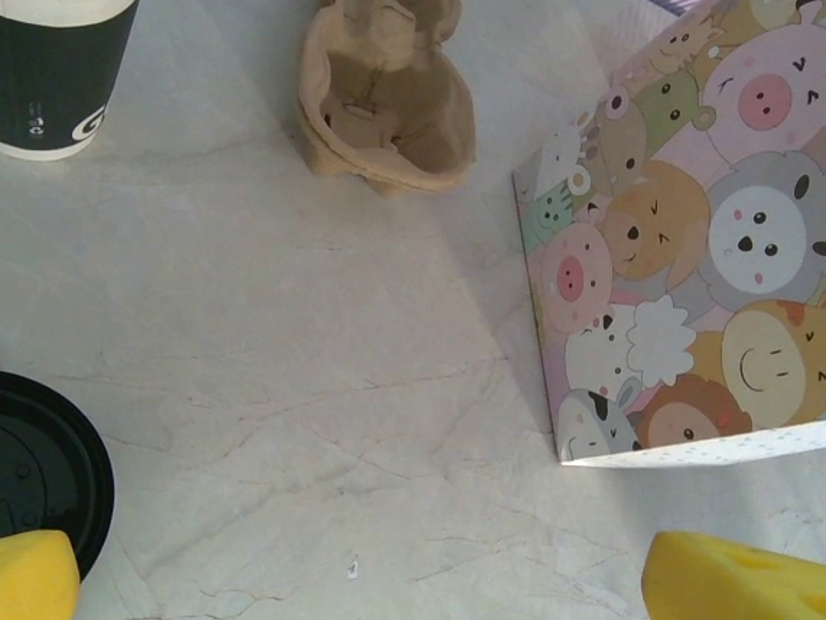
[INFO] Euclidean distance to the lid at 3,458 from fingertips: 169 mm
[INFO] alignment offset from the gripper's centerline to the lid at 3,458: 128 mm to the left; 53 mm down
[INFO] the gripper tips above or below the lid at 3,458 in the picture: below
